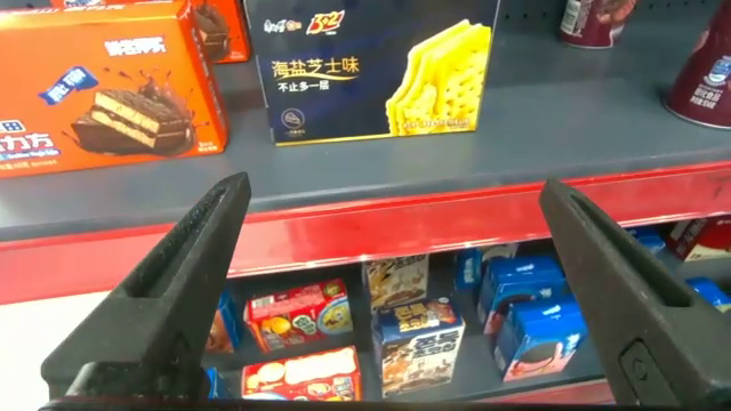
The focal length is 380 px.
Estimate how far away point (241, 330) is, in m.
0.530
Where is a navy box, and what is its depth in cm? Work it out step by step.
Location: (371, 62)
Endpoints: (258, 73), (486, 73)
Apparent size = 486 - 258 = 228 px
Real size ≈ 16.0 cm
Depth = focal length * real size / apparent size = 380 * 16.0 / 228 = 26.7 cm
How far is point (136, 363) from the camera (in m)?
0.063
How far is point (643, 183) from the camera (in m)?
0.271
